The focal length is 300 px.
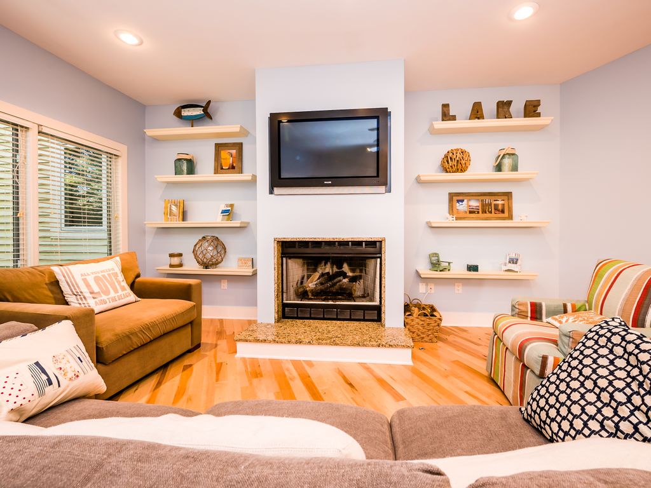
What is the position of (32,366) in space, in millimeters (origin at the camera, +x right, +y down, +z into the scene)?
(-1005, 421, 1028)

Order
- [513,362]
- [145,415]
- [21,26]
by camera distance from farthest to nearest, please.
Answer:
1. [21,26]
2. [513,362]
3. [145,415]

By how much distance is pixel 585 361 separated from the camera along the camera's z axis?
89 cm

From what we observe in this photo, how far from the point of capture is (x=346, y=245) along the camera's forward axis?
288 cm

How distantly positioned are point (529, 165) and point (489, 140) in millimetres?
521

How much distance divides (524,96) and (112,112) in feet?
14.8

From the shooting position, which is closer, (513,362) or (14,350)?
(14,350)

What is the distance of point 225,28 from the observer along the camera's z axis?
2.36 m

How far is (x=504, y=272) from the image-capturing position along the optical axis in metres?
3.18

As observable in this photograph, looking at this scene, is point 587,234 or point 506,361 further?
point 587,234

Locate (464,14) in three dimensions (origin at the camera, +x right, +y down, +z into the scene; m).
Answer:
(1.01, -1.68, 2.19)

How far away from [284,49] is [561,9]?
2.09 metres

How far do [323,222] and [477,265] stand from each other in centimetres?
186

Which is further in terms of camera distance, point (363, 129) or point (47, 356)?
point (363, 129)

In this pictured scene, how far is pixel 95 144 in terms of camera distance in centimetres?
309

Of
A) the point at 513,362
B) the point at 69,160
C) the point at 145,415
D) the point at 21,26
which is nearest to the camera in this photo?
the point at 145,415

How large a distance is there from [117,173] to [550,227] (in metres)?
4.89

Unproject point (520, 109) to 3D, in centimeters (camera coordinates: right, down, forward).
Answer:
(213, -147, 328)

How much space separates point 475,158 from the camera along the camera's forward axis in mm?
3369

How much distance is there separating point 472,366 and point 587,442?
1937 mm

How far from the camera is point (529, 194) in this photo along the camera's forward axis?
3324 mm

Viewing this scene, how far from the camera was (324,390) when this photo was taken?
6.70 ft

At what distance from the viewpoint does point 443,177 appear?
10.3 ft
